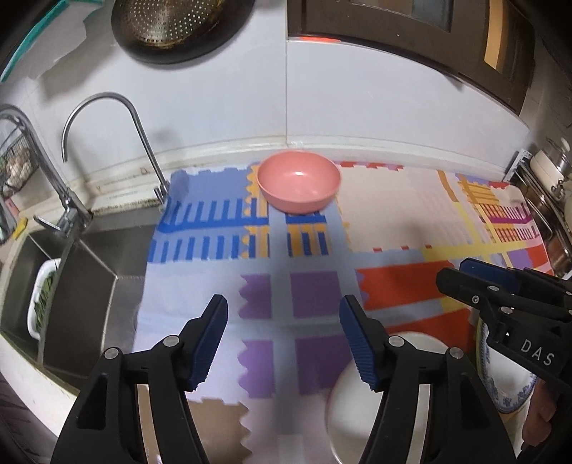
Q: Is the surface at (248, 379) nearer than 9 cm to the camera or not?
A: no
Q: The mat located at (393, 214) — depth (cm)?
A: I'd estimate 33.5 cm.
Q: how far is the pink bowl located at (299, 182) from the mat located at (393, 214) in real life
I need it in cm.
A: Approximately 17.0 cm.
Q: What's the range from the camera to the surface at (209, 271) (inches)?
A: I'd say 11.0 in.
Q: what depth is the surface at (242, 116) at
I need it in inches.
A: I'd estimate 13.1 in.
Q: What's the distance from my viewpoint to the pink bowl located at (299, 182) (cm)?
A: About 35.9 cm.
